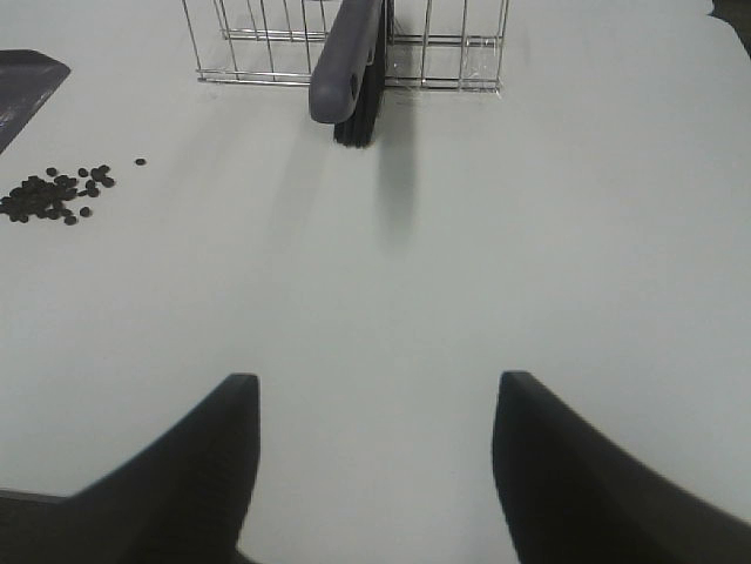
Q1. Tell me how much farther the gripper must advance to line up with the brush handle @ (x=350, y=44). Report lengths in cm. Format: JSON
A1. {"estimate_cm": 29}

